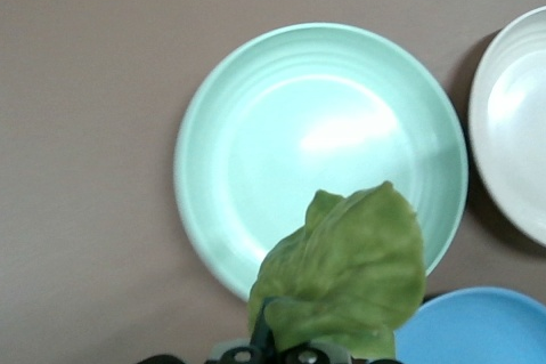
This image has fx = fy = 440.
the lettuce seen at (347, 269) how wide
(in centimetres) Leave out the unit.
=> 5.5
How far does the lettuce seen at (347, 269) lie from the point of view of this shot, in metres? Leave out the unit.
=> 0.137
